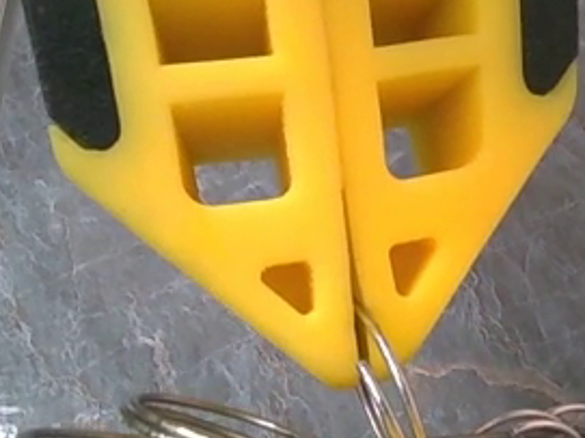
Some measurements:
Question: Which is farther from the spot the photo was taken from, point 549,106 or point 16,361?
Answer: point 16,361

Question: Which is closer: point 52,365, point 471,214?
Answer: point 471,214

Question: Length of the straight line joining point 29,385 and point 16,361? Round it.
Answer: 1 cm

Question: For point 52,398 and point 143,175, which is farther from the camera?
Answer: point 52,398

